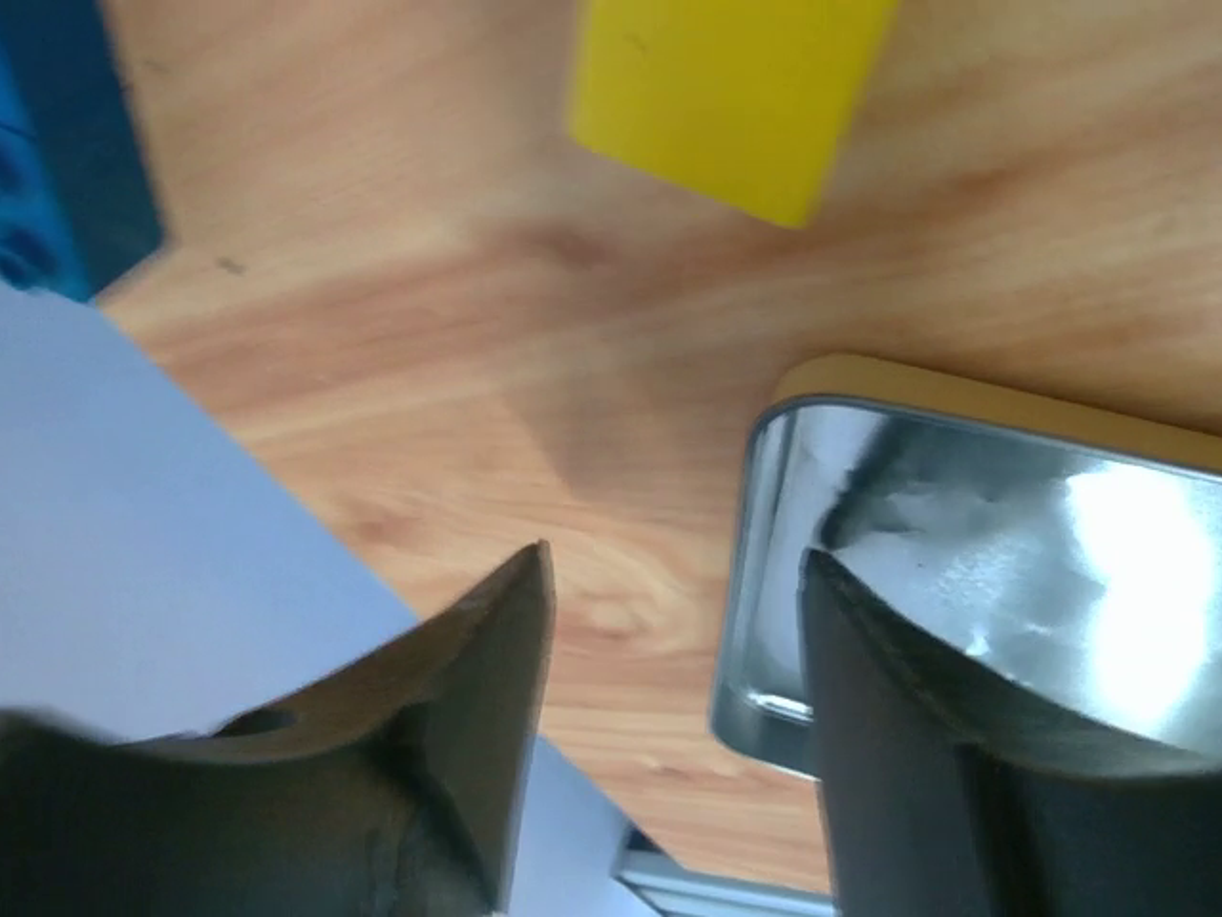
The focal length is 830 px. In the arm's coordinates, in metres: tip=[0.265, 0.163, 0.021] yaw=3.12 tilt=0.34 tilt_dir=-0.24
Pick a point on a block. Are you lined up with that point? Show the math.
Block: at (728, 86)
Spot straight below the gripper: (695, 518)
Error right in the picture: about 0.010 m
Error up in the picture: about 0.092 m
Picture right, in the arm's axes = (cos(yaw), sin(yaw)) = (cos(3.12), sin(3.12)) = (-1.000, 0.022)
Picture up, in the arm's axes = (-sin(yaw), cos(yaw)) = (-0.022, -1.000)
Move = error right * picture right + error up * picture up = 0.010 * (-1.000, 0.022) + 0.092 * (-0.022, -1.000) = (-0.012, -0.092) m
New position = tip + move = (0.265, 0.163) + (-0.012, -0.092) = (0.253, 0.071) m
Length of the move = sqrt((-0.012)^2 + (-0.092)^2) = 0.093 m
Lined up (within 0.02 m)? 0.093 >= 0.02, so no
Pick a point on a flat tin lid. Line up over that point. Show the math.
Flat tin lid: at (1100, 574)
Spot straight below the gripper: (695, 518)
Error right in the picture: about 0.069 m
Error up in the picture: about 0.014 m (measured parallel to the ground, though from here the point appears below the landing spot)
Picture right, in the arm's axes = (cos(yaw), sin(yaw)) = (cos(3.12), sin(3.12)) = (-1.000, 0.022)
Picture up, in the arm's axes = (-sin(yaw), cos(yaw)) = (-0.022, -1.000)
Move = error right * picture right + error up * picture up = 0.069 * (-1.000, 0.022) + 0.014 * (-0.022, -1.000) = (-0.069, -0.012) m
New position = tip + move = (0.265, 0.163) + (-0.069, -0.012) = (0.196, 0.151) m
Length of the move = sqrt((-0.069)^2 + (-0.012)^2) = 0.070 m
Already lined up (within 0.02 m)? 0.070 >= 0.02, so no
